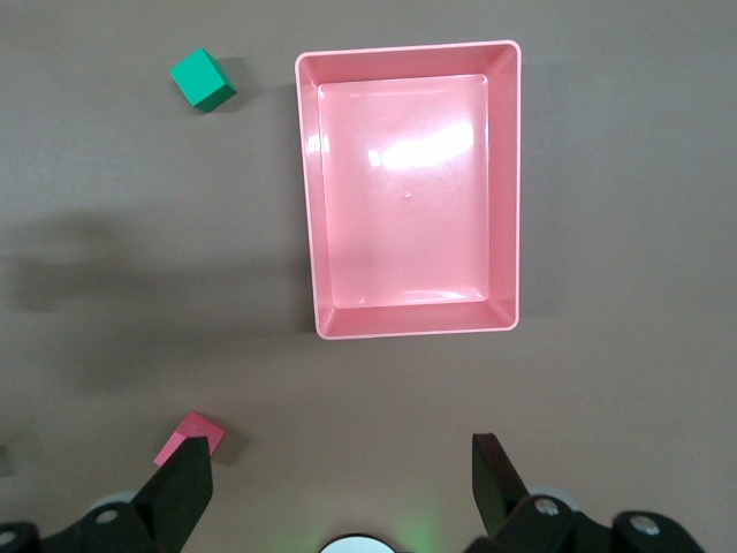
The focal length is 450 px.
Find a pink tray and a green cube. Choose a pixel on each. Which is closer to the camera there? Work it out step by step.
Pink tray: pixel (410, 129), depth ≈ 57.5 cm
Green cube: pixel (205, 85), depth ≈ 51.9 cm
Compare the depths: 51.9 < 57.5
Closer to the camera: green cube
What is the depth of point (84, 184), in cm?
59.8
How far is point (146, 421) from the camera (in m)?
0.675
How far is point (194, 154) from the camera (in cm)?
58.8
